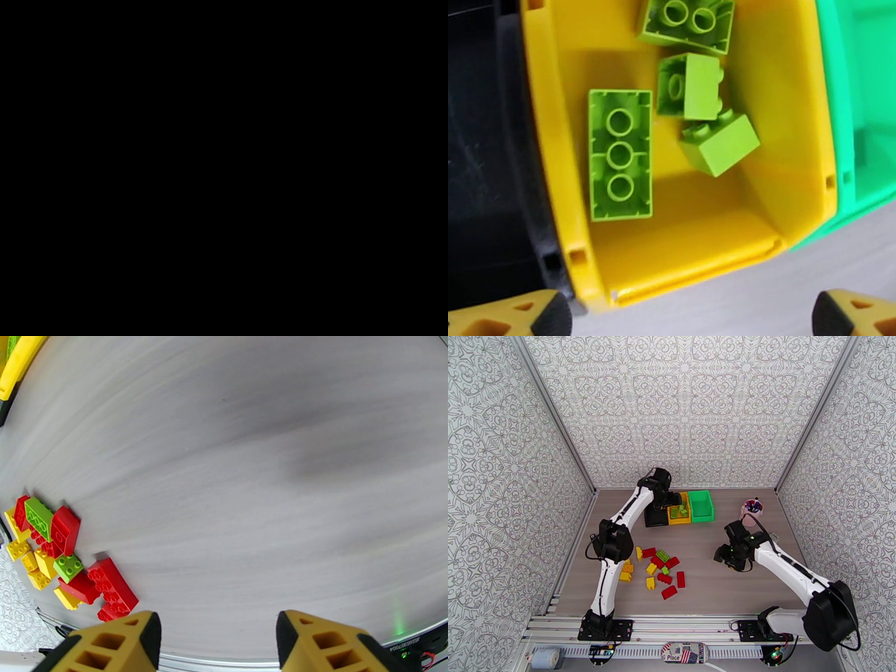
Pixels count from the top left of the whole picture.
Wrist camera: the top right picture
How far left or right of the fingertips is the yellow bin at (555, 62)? 4.2 centimeters to the left.
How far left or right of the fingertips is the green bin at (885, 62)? 14.7 centimeters to the right.
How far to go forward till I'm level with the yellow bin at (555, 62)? 5.1 centimeters.
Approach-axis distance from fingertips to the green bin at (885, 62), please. 16.9 centimeters.
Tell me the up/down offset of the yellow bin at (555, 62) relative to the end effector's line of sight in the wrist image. 5.7 centimeters up.
